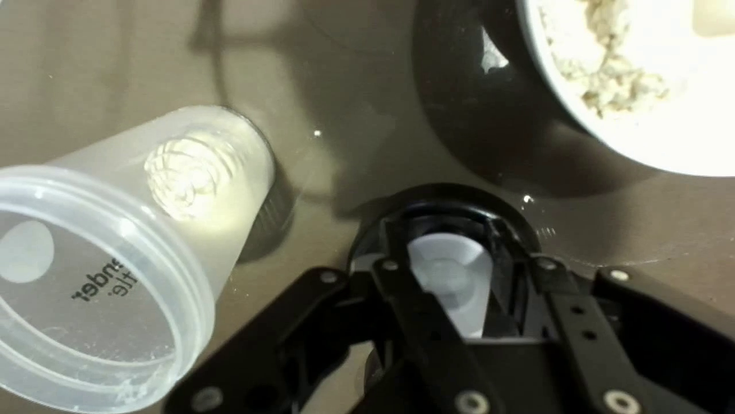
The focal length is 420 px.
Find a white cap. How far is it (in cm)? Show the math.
Pixel: (451, 287)
Opposite edges: (426, 235), (486, 308)
Size in pixels = √((486 - 426)² + (308 - 235)²) = 94 px
True size ≈ 4.0 cm
Depth = focal length × true size / size in pixels = 420 × 4.0 / 94 = 17.9 cm
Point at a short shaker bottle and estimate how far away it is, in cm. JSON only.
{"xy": [163, 241], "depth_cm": 13.2}
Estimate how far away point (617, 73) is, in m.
0.16
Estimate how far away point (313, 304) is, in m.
0.11
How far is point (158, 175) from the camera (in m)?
0.16
